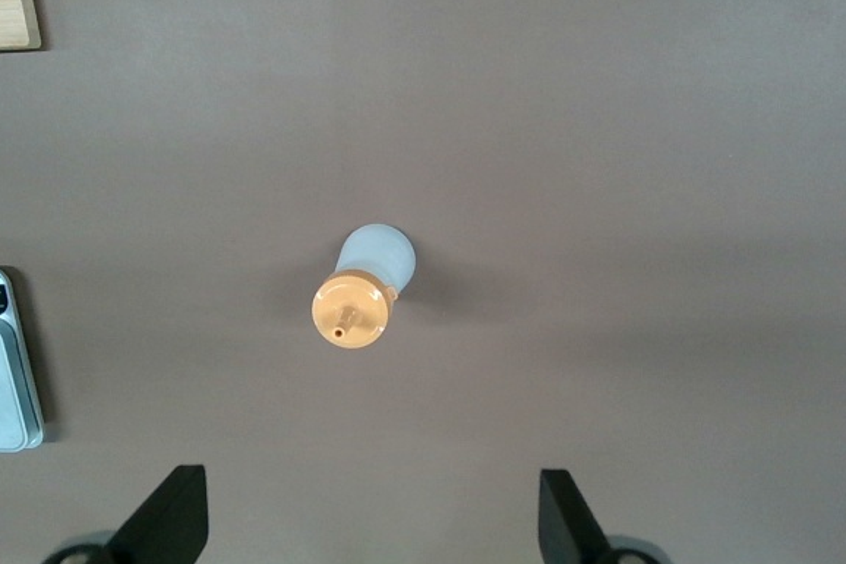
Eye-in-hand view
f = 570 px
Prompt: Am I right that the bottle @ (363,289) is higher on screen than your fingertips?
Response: Yes.

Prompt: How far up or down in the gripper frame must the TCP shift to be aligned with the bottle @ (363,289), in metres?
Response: The gripper's vertical error to the bottle @ (363,289), expressed in its own frame, is 0.024m up.

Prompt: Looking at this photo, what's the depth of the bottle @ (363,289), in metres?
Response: The distance between the camera and the bottle @ (363,289) comes out to 0.383m.

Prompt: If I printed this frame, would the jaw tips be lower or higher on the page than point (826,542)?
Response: The jaw tips are higher in the frame.

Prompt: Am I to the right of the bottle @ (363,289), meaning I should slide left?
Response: Yes.

